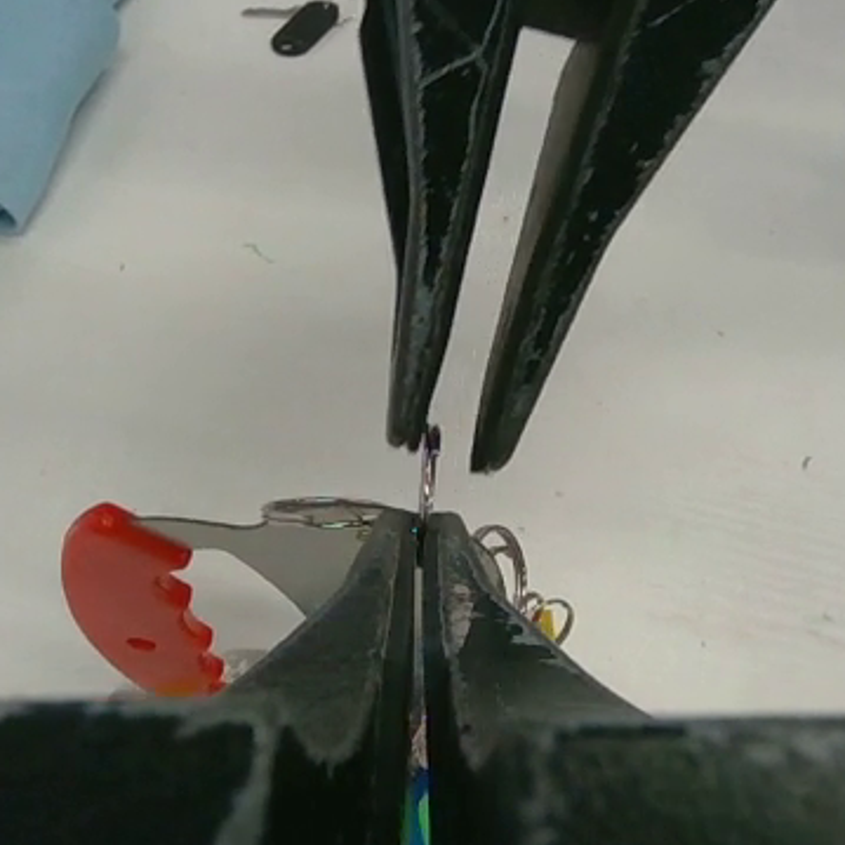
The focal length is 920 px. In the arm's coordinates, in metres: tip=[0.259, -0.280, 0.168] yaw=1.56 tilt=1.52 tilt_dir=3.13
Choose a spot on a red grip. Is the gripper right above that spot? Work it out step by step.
Red grip: at (128, 601)
Where the gripper would land: (433, 786)
Offset right in the picture ~ -0.060 m
Offset up in the picture ~ 0.007 m
Picture right, in the arm's axes = (cos(yaw), sin(yaw)) = (cos(1.56), sin(1.56)) = (0.011, 1.000)
Picture up, in the arm's axes = (-sin(yaw), cos(yaw)) = (-1.000, 0.011)
Move = offset right * picture right + offset up * picture up = -0.060 * (0.011, 1.000) + 0.007 * (-1.000, 0.011) = (-0.008, -0.060) m
Target = tip + move = (0.259, -0.280) + (-0.008, -0.060) = (0.251, -0.340) m
Distance to move = sqrt((-0.008)**2 + (-0.060)**2) = 0.061 m
Lined up (within 0.02 m)? 0.061 >= 0.02, so no
